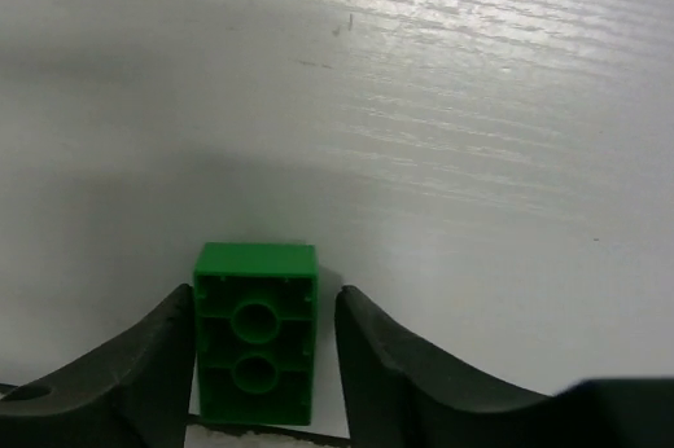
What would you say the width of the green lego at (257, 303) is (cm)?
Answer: 3.0 cm
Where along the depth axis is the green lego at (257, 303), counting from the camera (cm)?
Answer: 12.6 cm
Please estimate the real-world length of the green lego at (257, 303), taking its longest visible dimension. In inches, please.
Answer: 1.9 in
